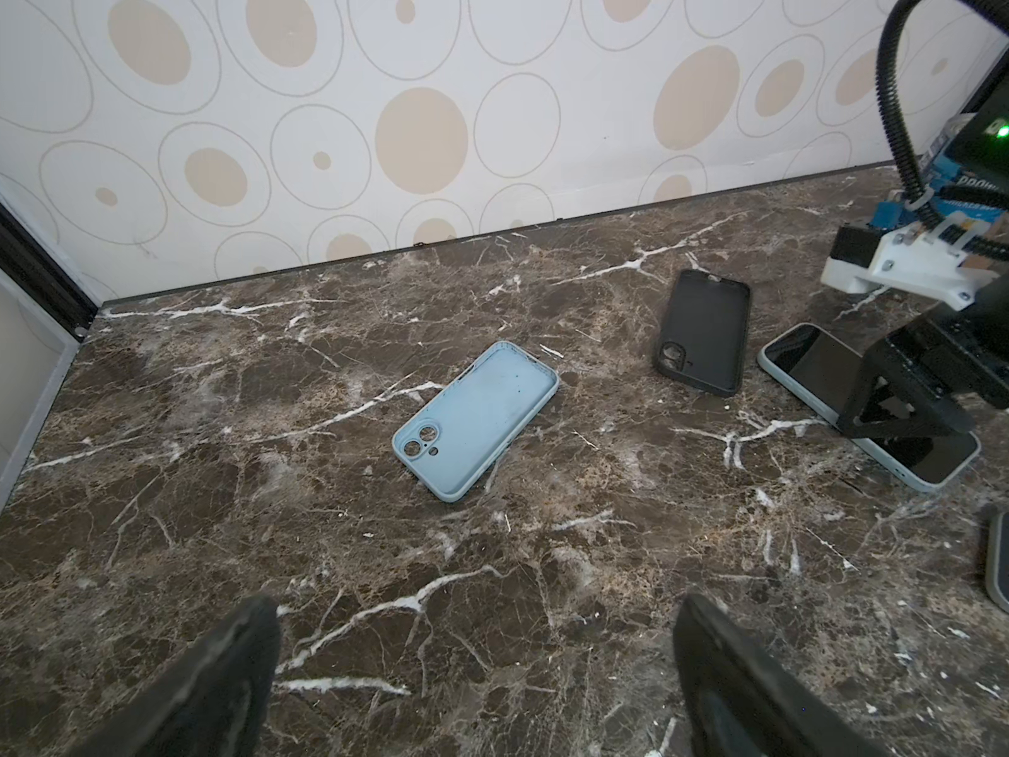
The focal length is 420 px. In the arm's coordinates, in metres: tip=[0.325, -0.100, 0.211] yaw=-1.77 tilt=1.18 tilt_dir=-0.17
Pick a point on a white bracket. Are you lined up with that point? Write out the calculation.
White bracket: at (915, 261)
Going straight down, the gripper lands at: (488, 714)
Gap right in the picture ≈ 0.301 m
Gap up in the picture ≈ 0.221 m
Picture right, in the arm's axes = (cos(yaw), sin(yaw)) = (cos(-1.77), sin(-1.77)) = (-0.198, -0.980)
Picture up, in the arm's axes = (-sin(yaw), cos(yaw)) = (0.980, -0.198)
Move = gap right × picture right + gap up × picture up = 0.301 × (-0.198, -0.980) + 0.221 × (0.980, -0.198) = (0.157, -0.339) m
New position = tip + move = (0.325, -0.100) + (0.157, -0.339) = (0.482, -0.439) m
Length of the move = √(0.157² + (-0.339)²) = 0.374 m
Lined up (within 0.02 m)? 0.374 ≥ 0.02, so no
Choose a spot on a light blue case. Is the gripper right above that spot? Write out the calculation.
Light blue case: at (449, 443)
Going straight down, the gripper lands at: (488, 714)
Gap right in the picture ≈ -0.028 m
Gap up in the picture ≈ 0.169 m
Picture right, in the arm's axes = (cos(yaw), sin(yaw)) = (cos(-1.77), sin(-1.77)) = (-0.198, -0.980)
Picture up, in the arm's axes = (-sin(yaw), cos(yaw)) = (0.980, -0.198)
Move = gap right × picture right + gap up × picture up = -0.028 × (-0.198, -0.980) + 0.169 × (0.980, -0.198) = (0.171, -0.006) m
New position = tip + move = (0.325, -0.100) + (0.171, -0.006) = (0.496, -0.106) m
Length of the move = √(0.171² + (-0.006)²) = 0.171 m
Lined up (within 0.02 m)? 0.171 ≥ 0.02, so no
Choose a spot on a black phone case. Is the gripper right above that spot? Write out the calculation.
Black phone case: at (701, 342)
Going straight down, the gripper lands at: (488, 714)
Gap right in the picture ≈ 0.209 m
Gap up in the picture ≈ 0.263 m
Picture right, in the arm's axes = (cos(yaw), sin(yaw)) = (cos(-1.77), sin(-1.77)) = (-0.198, -0.980)
Picture up, in the arm's axes = (-sin(yaw), cos(yaw)) = (0.980, -0.198)
Move = gap right × picture right + gap up × picture up = 0.209 × (-0.198, -0.980) + 0.263 × (0.980, -0.198) = (0.216, -0.257) m
New position = tip + move = (0.325, -0.100) + (0.216, -0.257) = (0.541, -0.357) m
Length of the move = √(0.216² + (-0.257)²) = 0.336 m
Lined up (within 0.02 m)? 0.336 ≥ 0.02, so no
